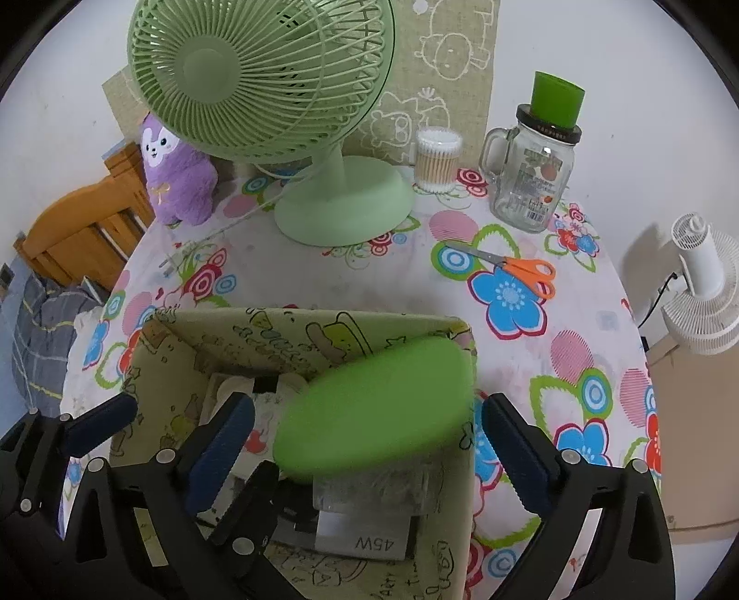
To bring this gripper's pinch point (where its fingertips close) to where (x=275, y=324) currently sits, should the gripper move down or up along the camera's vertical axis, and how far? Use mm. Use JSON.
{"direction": "up", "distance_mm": 32}

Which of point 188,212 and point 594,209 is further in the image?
point 594,209

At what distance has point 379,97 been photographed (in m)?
0.144

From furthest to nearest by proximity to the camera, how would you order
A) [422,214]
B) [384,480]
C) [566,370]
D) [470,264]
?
1. [422,214]
2. [470,264]
3. [566,370]
4. [384,480]

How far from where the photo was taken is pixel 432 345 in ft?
0.395

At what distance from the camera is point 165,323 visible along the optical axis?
0.151m

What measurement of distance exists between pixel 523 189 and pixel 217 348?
320 millimetres

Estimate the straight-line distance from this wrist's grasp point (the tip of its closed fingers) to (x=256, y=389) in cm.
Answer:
9.2

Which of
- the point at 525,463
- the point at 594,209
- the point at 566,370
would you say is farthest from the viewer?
the point at 594,209

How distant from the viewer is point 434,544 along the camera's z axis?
3.79 inches

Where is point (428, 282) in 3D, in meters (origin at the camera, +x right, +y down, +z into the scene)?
(0.057, -0.032, 0.263)

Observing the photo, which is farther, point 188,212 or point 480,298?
point 188,212

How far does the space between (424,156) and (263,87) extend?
22.9cm

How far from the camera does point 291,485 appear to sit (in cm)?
15.0

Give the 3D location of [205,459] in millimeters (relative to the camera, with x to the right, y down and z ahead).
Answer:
(-49, 43, 67)

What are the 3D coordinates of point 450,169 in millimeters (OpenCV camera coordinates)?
(101, -180, 305)

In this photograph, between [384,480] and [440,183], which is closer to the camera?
[384,480]

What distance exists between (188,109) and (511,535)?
390 mm

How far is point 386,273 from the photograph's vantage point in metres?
0.272

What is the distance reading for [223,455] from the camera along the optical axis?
7.9cm

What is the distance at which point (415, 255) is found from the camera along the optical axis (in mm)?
281

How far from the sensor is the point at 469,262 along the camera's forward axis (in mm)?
273

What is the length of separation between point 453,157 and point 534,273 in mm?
164

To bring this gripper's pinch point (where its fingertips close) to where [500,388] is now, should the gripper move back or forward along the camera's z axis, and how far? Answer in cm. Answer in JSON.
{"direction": "forward", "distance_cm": 7.7}

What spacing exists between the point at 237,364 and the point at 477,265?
237 mm

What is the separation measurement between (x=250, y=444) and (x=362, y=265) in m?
0.193

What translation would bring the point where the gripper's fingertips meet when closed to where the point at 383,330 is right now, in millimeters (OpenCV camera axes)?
(7, -29, 10)
